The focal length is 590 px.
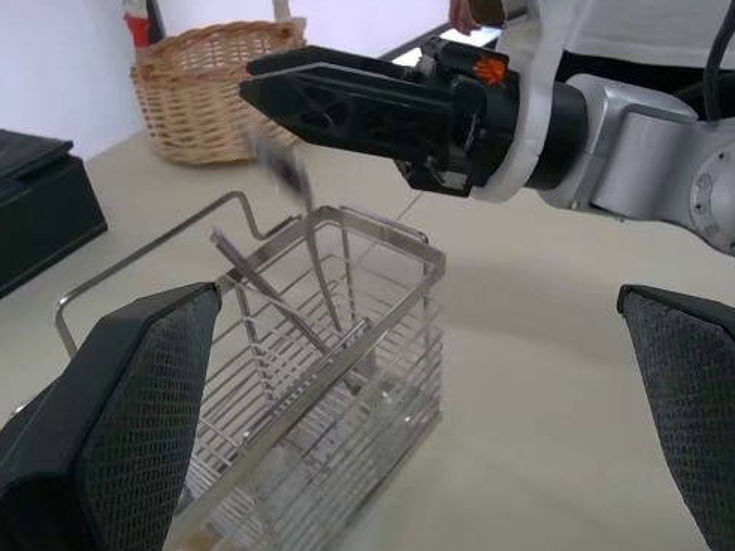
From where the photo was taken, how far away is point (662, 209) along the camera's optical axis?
0.26 meters

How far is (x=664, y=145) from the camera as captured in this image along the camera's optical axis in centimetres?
24.1

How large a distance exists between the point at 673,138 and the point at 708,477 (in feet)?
0.66

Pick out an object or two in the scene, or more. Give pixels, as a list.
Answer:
- wire basket (323, 345)

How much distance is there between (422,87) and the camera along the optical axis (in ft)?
0.70

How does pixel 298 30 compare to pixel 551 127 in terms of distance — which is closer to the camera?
pixel 551 127

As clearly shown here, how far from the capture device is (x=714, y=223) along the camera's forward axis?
0.25m

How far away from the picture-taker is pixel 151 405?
7.3 centimetres

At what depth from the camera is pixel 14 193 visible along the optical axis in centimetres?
50.3

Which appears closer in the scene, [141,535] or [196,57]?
[141,535]

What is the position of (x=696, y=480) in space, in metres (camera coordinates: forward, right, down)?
(0.081, 0.045, 0.028)

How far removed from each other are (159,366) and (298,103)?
149 millimetres

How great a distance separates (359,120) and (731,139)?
0.505ft

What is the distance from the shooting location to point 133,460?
0.222 ft

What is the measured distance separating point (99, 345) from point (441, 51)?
190mm

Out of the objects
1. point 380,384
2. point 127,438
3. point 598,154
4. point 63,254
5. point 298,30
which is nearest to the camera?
point 127,438

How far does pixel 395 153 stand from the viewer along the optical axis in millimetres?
224

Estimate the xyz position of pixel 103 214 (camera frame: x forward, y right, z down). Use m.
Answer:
(0.603, -0.270, -0.062)
